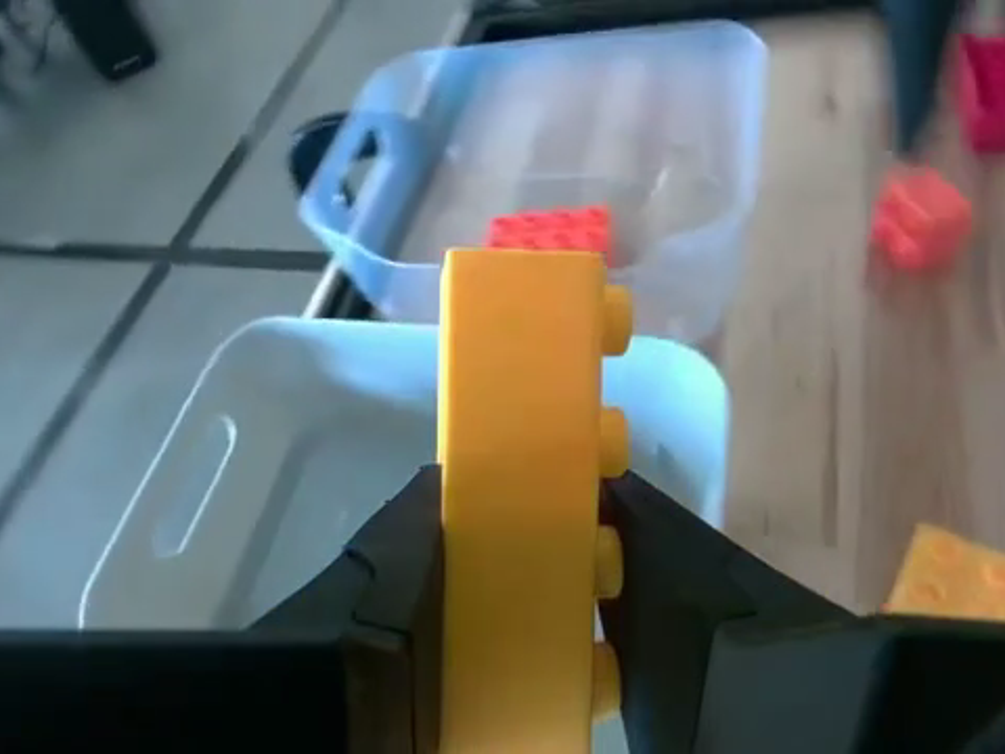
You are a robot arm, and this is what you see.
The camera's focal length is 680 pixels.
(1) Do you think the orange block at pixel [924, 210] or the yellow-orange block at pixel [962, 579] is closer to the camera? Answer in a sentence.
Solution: The yellow-orange block sits closer.
